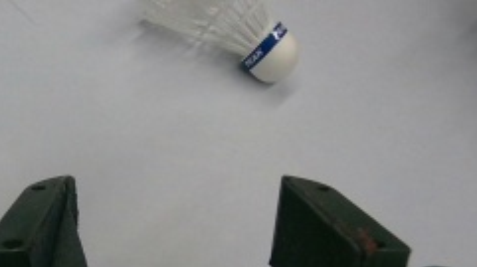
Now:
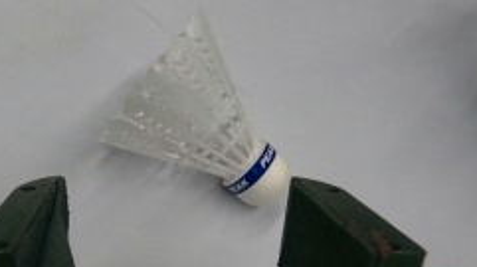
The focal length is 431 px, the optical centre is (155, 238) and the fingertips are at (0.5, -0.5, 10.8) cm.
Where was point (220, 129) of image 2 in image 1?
[240, 6]
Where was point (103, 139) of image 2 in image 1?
[138, 20]
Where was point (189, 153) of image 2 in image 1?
[211, 29]
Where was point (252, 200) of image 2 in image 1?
[266, 74]
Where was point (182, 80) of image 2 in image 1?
out of view
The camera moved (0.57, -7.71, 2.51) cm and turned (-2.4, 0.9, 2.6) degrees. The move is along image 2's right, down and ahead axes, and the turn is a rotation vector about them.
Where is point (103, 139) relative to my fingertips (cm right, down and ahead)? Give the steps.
Match in image 1: (138, 20)
Lens distortion: small
Without the rotation = (138, 20) rotated by (2.4, -0.9, -2.6) degrees = (120, -2)
Parallax in y = -2 - 139 = -141 px
Pixels from centre = -2 - 238 = -240 px
Depth = (focal length * move down - pixels from centre * move ahead) / parallax = (431 * (-7.71) - (-240) * 2.51) / (-141) = (-3323.01 - (-602.4)) / (-141) = -2720.61 / (-141) = 19.3 cm
Right of the camera = (x - centre x) * depth / focal length = (103 - 155) * 19.3 / 431 = -2.3 cm
Down from the camera = (y - centre y) * depth / focal length = (139 - 238) * 19.3 / 431 = -4.4 cm
From the fingertips = (right, down, depth) - fingertips = (-2.3, -4.4, 19.3) - (0.5, -0.5, 10.8) = (-2.8, -3.9, 8.5) cm
If I closed now, would that point be between the fingertips? no
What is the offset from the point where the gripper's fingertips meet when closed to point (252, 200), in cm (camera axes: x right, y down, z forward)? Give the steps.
Match in image 1: (266, 74)
Lens distortion: small
Without the rotation = (266, 74) rotated by (2.4, -0.9, -2.6) degrees = (253, 49)
Parallax in y = 49 - 200 = -151 px
Pixels from centre = 49 - 238 = -189 px
Depth = (focal length * move down - pixels from centre * move ahead) / parallax = (431 * (-7.71) - (-189) * 2.51) / (-151) = (-3323.01 - (-474.39)) / (-151) = -2848.62 / (-151) = 18.9 cm
Right of the camera = (x - centre x) * depth / focal length = (252 - 155) * 18.9 / 431 = 4.3 cm
Down from the camera = (y - centre y) * depth / focal length = (200 - 238) * 18.9 / 431 = -1.7 cm
From the fingertips = (right, down, depth) - fingertips = (4.3, -1.7, 18.9) - (0.5, -0.5, 10.8) = (3.8, -1.2, 8.1) cm
If I closed now, would that point be between the fingertips? no
